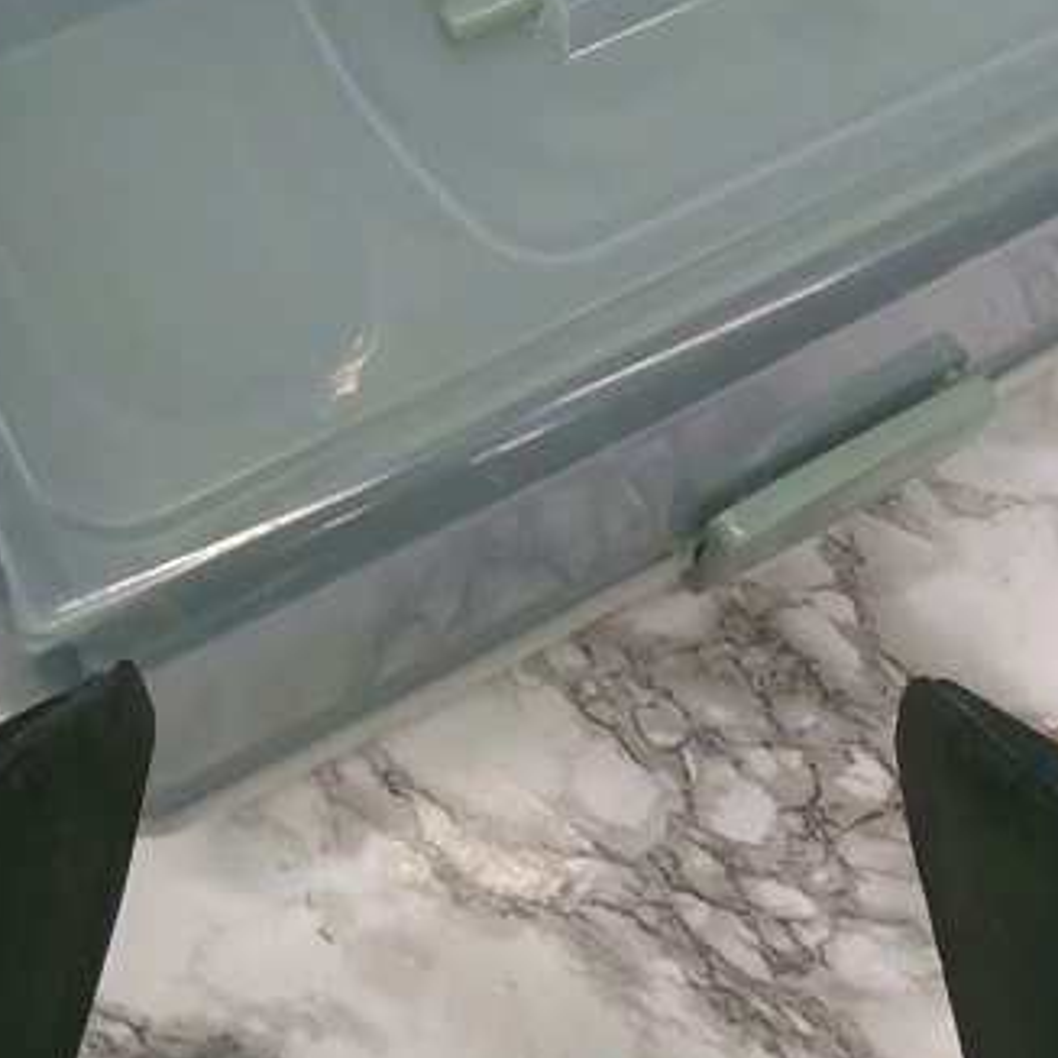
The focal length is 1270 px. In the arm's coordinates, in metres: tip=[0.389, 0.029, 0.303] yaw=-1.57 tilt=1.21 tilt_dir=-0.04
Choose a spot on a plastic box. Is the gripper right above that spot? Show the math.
Plastic box: at (363, 221)
Where the gripper would land: (469, 891)
Error right in the picture ≈ -0.029 m
Error up in the picture ≈ 0.110 m
Picture right, in the arm's axes = (cos(yaw), sin(yaw)) = (cos(-1.57), sin(-1.57)) = (0.001, -1.000)
Picture up, in the arm's axes = (-sin(yaw), cos(yaw)) = (1.000, 0.001)
Move = error right · picture right + error up · picture up = -0.029 · (0.001, -1.000) + 0.110 · (1.000, 0.001) = (0.110, 0.029) m
Goal = tip + move = (0.389, 0.029) + (0.110, 0.029) = (0.499, 0.058) m
Length of the move = √(0.110² + 0.029²) = 0.114 m
Lined up (within 0.02 m)? 0.114 ≥ 0.02, so no
